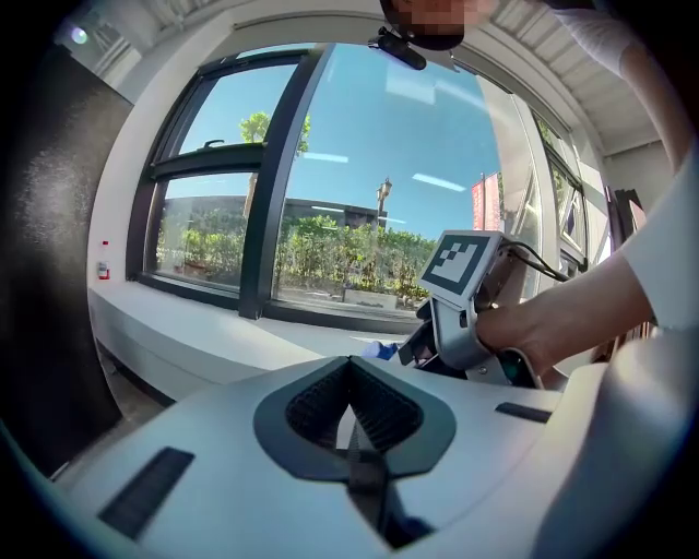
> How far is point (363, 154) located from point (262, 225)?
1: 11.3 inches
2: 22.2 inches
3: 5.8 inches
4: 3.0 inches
2
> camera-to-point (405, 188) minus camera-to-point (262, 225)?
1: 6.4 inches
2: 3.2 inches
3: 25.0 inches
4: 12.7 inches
1
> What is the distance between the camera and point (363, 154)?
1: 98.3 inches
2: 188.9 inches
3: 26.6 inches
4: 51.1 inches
3
